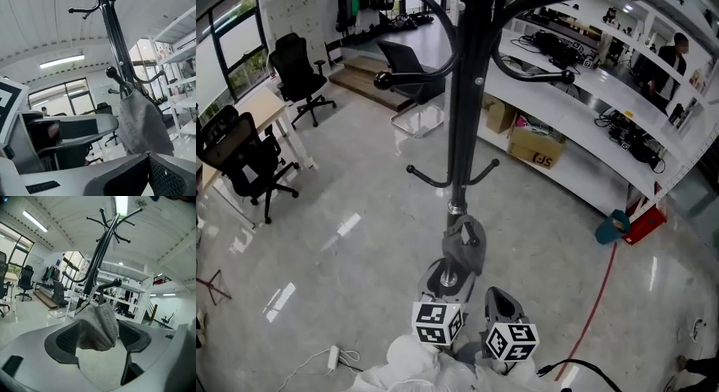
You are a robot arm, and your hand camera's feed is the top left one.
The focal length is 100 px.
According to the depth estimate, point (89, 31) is 2.4 metres from the camera.
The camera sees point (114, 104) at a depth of 4.1 metres.
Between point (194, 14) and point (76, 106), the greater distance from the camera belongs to point (76, 106).
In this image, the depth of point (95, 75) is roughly 4.6 metres.
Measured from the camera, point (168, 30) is 1.1 metres away.
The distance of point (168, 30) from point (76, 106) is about 4.1 metres.
